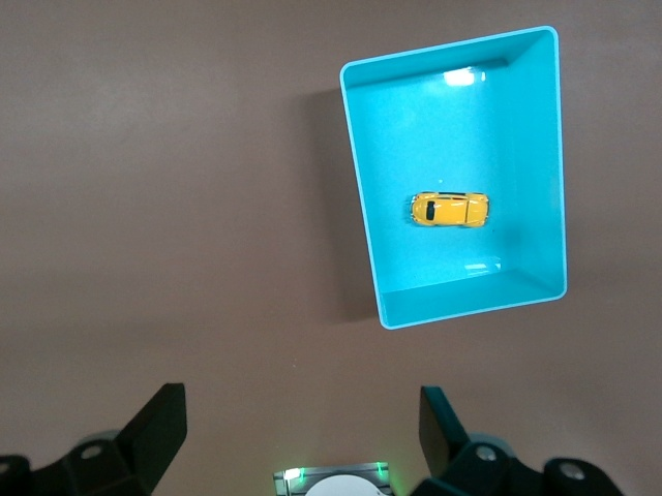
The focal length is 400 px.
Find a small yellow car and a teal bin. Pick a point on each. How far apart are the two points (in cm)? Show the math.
Small yellow car: pixel (432, 209), depth ≈ 54.6 cm
Teal bin: pixel (460, 116), depth ≈ 55.1 cm
Offset in the image plane ≈ 13.5 cm
Depth offset = 55.1 - 54.6 = 0.5 cm
Distance = sqrt(offset in the image plane^2 + depth offset^2) = sqrt(13.5^2 + 0.5^2) = 13.5 cm
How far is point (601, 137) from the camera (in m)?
0.564
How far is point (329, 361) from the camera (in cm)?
63.6
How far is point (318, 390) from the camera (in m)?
0.649
